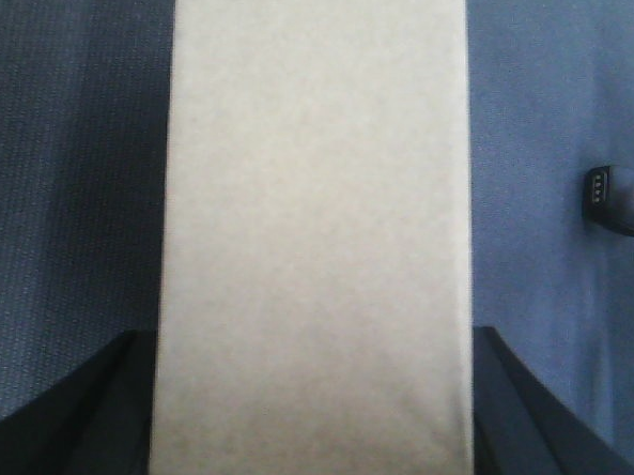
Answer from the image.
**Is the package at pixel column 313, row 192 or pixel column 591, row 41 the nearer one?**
the package at pixel column 313, row 192

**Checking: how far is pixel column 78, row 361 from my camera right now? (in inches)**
7.9 inches

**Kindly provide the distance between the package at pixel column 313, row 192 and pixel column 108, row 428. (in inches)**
1.8 inches

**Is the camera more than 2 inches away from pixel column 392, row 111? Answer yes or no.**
yes

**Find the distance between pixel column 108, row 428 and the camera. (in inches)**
3.0 inches

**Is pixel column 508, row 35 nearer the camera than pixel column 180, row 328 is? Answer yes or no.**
no

